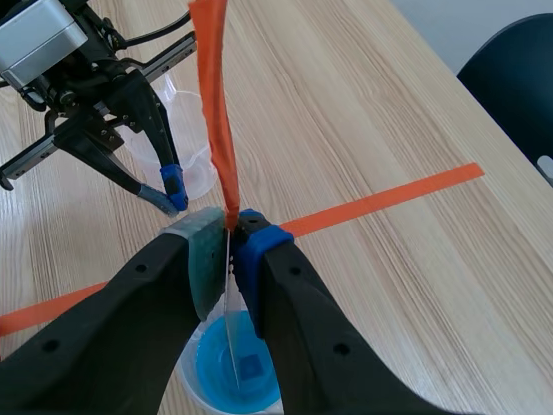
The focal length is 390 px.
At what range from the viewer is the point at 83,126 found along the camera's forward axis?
0.885 feet

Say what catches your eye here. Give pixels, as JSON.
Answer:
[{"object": "beaker", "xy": [231, 378]}, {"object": "orange strip", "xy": [217, 97]}, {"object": "plate", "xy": [234, 323]}]

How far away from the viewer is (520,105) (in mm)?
537

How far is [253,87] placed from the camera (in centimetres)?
52.9

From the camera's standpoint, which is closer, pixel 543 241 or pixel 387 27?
pixel 543 241

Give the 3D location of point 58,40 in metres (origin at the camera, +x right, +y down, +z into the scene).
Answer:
(-0.127, -0.097, 0.224)

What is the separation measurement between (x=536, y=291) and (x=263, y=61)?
1.423 feet

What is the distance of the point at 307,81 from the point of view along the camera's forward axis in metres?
0.536

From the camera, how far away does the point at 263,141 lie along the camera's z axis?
481mm

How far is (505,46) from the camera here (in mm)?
545

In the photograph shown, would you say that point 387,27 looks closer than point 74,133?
No

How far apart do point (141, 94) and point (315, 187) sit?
0.754 ft

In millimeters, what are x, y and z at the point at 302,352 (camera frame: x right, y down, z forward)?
(5, 26, 68)

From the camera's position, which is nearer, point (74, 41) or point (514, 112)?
point (74, 41)

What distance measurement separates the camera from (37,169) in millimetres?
453

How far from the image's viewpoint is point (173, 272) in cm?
9.0

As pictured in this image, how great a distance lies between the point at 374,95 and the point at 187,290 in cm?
48.1
